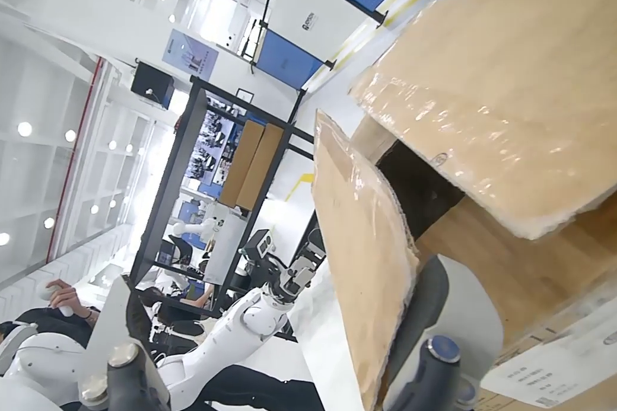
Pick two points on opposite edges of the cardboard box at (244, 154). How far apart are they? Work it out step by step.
Physical size ≈ 29.2 cm
Opposite edges: (225, 205), (256, 123)
Apparent size = sqrt((256 - 225)^2 + (205 - 123)^2) = 88 px
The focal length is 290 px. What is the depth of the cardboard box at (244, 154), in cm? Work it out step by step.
Depth = focal length * physical size / apparent size = 290 * 29.2 / 88 = 96.2 cm
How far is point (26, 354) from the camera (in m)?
0.47
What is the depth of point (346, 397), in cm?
43.9
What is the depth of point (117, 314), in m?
0.10
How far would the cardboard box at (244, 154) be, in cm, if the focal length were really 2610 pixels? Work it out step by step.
Depth = focal length * physical size / apparent size = 2610 * 29.2 / 88 = 866.0 cm
